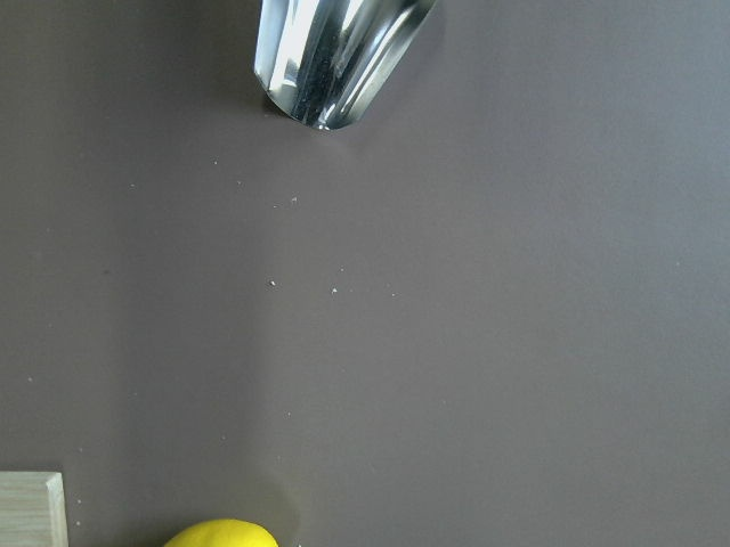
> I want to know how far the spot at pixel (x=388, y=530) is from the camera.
36.4 cm.
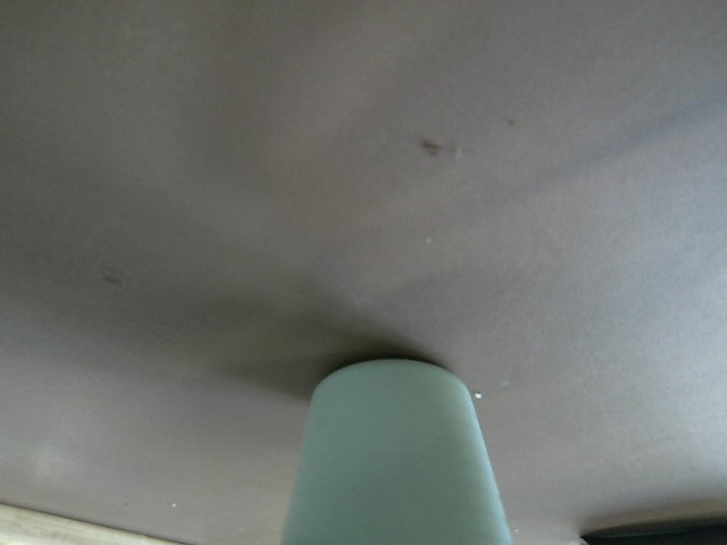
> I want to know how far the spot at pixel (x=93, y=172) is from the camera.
11.5 cm.
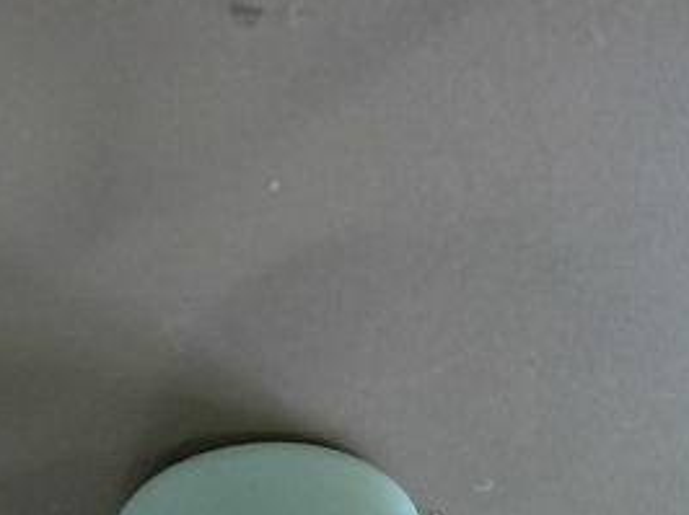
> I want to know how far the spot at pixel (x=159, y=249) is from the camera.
17.8 cm.
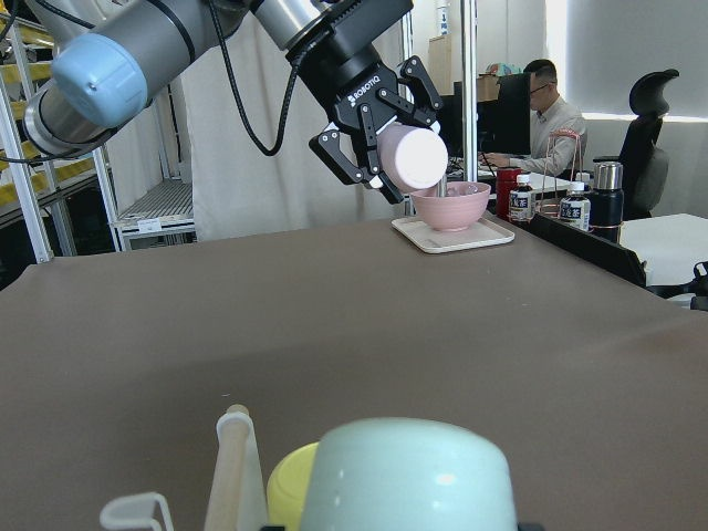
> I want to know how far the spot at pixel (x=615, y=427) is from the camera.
51.6 cm.
